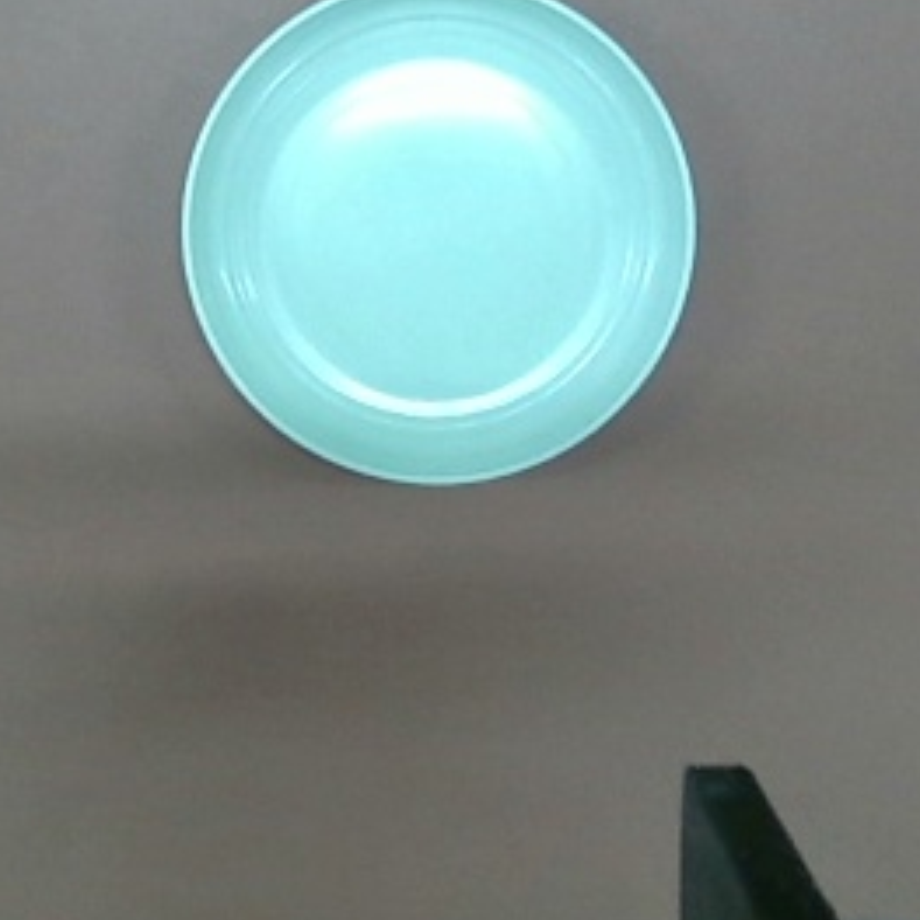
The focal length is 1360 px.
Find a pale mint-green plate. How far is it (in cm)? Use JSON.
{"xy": [442, 194], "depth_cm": 54.2}
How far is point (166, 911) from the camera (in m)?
0.575
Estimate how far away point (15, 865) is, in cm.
57.2
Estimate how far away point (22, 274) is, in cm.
54.8
